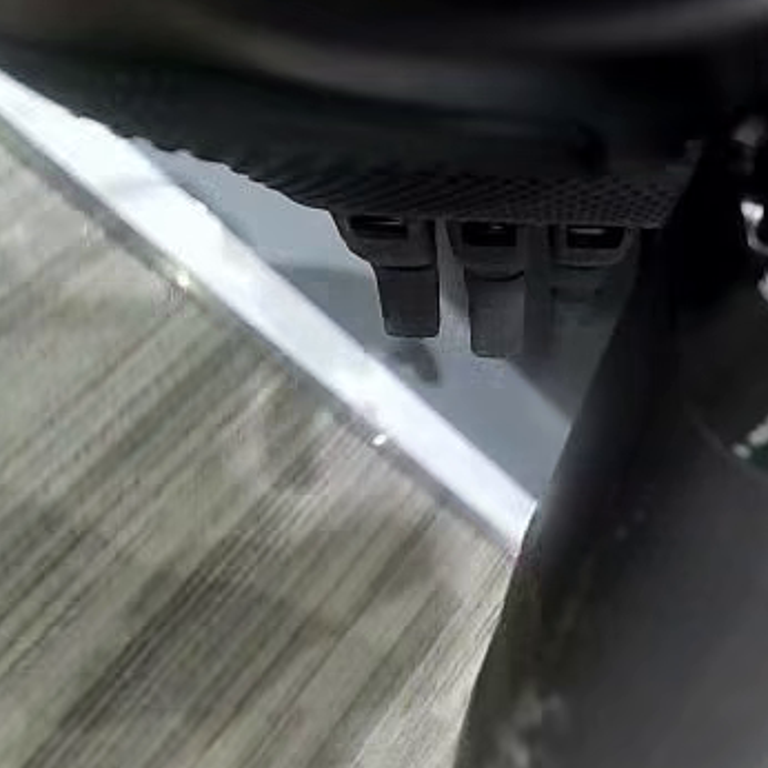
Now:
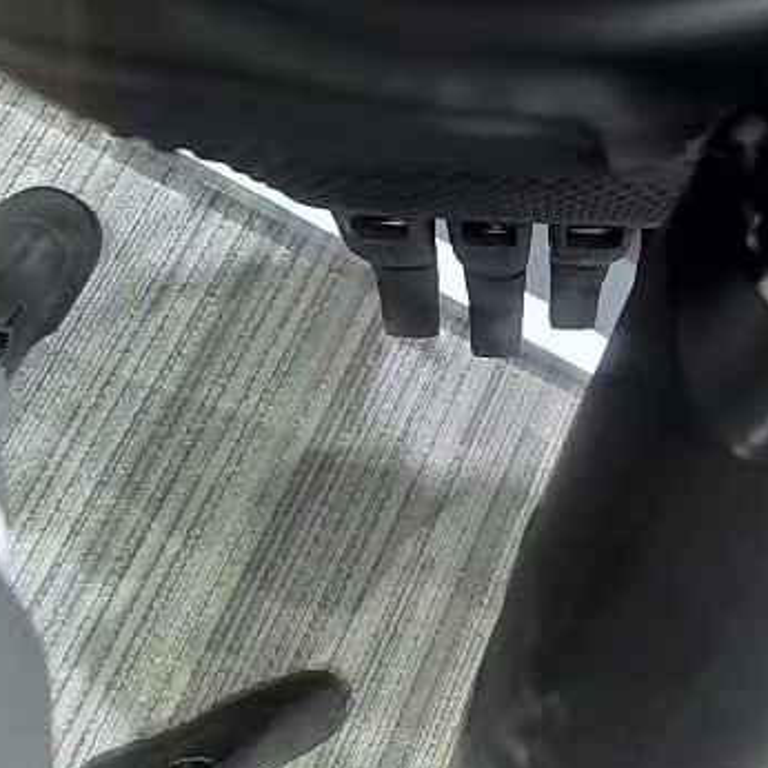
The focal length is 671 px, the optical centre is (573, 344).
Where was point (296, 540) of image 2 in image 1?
[159, 663]
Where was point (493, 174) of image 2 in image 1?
on the gripper
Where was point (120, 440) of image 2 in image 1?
[6, 511]
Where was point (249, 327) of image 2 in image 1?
[187, 418]
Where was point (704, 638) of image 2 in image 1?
on the gripper
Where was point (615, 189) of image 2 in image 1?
on the gripper
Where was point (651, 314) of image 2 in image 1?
on the gripper
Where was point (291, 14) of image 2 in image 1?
on the gripper
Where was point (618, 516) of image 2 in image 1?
on the gripper
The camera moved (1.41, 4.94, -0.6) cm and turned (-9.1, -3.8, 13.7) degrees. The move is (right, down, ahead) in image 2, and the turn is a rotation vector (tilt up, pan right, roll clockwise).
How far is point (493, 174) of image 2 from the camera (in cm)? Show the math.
Match in image 1: it moves with the camera, so can't triangulate
Estimated depth ≈ 6.8 cm
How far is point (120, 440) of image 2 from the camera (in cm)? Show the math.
Match in image 1: (6, 511)
Lens distortion: small
Without the rotation = (6, 511) rotated by (9.1, 3.8, -13.7) degrees = (136, 509)
Disparity in y = 509 - 440 = 69 px
Pixels from centre = 509 - 344 = 165 px
Depth = (focal length · move down - pixels from centre · move ahead) / disparity = (671 · 4.94 - 165 · (-0.6)) / 69 = (3314.74 - (-99)) / 69 = 3413.74 / 69 = 49.5 cm
